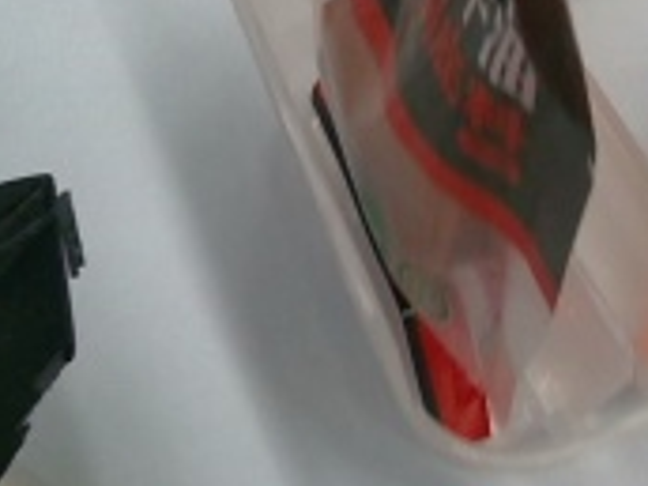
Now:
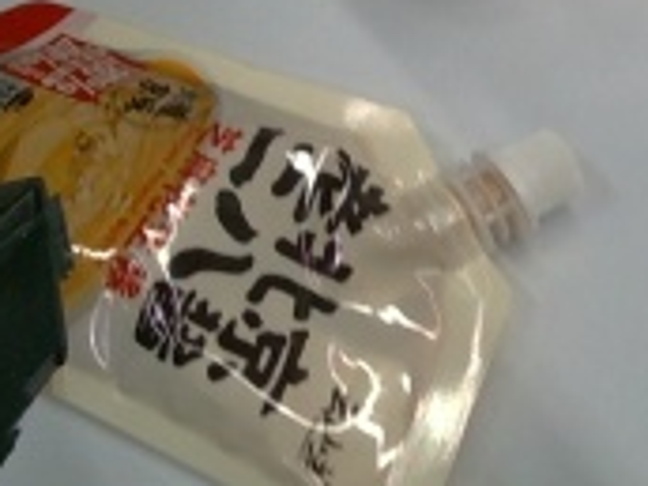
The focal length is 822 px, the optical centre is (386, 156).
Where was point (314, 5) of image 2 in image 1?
[259, 484]
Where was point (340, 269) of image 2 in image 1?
out of view
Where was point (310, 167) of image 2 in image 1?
out of view
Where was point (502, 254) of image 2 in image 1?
out of view
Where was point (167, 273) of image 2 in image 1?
out of view
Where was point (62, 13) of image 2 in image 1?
out of view
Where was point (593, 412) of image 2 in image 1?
out of view
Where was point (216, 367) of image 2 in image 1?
out of view
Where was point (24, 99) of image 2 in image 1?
out of view
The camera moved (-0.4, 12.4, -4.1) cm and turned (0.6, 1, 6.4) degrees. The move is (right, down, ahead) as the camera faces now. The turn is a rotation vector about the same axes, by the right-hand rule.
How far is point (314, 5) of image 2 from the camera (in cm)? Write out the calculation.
In image 1: (259, 484)
Lens distortion: small
Without the rotation = (259, 484) rotated by (-0.6, -1, -6.4) degrees = (282, 508)
Parallax in y = 508 − 5 = 503 px
Pixels from centre = 508 − 156 = 352 px
Depth = (focal length × move down − pixels from centre × move ahead) / parallax = (822 × 12.4 − 352 × (-4.1)) / 503 = (10192.8 − (-1443.2)) / 503 = 11636 / 503 = 23.1 cm
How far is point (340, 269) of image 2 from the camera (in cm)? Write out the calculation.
In image 1: out of view, so can't triangulate
Depth by eye ≈ 17.5 cm
